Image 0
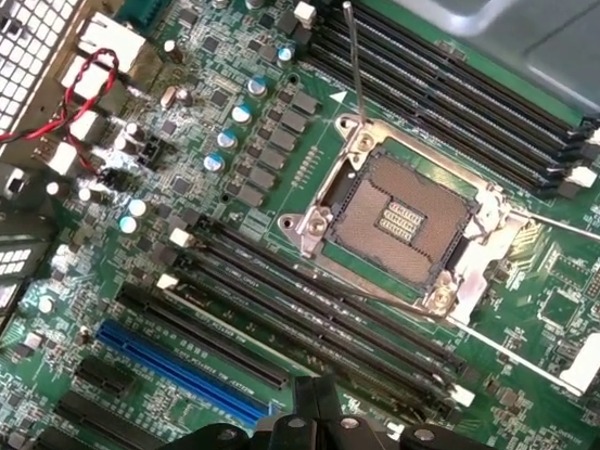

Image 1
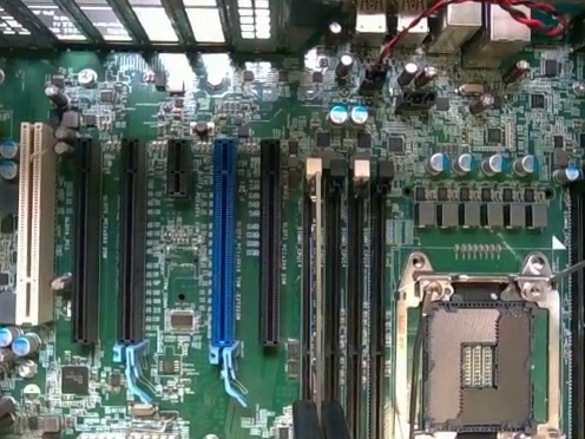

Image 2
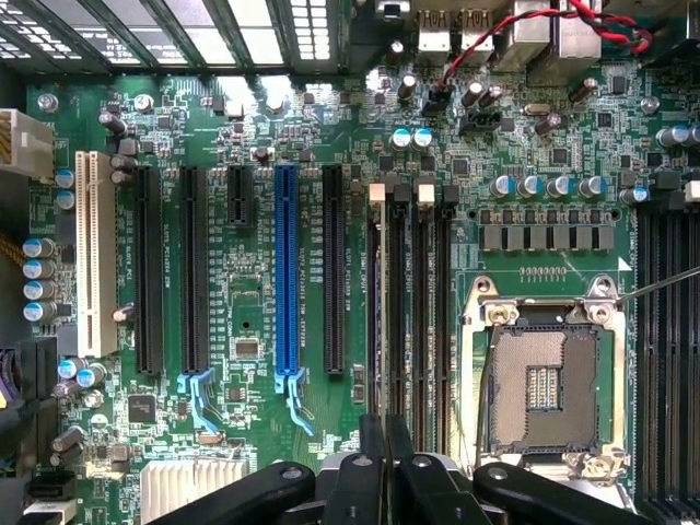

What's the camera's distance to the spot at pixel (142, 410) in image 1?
About 201 millimetres

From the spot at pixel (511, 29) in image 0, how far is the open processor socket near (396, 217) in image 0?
About 96 millimetres

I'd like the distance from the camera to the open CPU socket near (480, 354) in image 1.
About 211 millimetres

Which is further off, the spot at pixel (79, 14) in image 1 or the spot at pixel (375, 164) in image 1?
The spot at pixel (375, 164) in image 1

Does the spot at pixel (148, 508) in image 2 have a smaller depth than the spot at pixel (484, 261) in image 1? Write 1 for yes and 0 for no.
1

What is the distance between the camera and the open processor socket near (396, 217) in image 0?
About 211 millimetres

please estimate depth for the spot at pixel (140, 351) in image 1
About 200 millimetres

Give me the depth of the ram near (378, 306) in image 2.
About 193 millimetres

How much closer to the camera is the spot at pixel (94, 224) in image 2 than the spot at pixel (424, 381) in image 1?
31 millimetres

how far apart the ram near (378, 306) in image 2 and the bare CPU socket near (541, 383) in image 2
About 83 millimetres

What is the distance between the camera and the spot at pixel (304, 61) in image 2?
About 182 millimetres

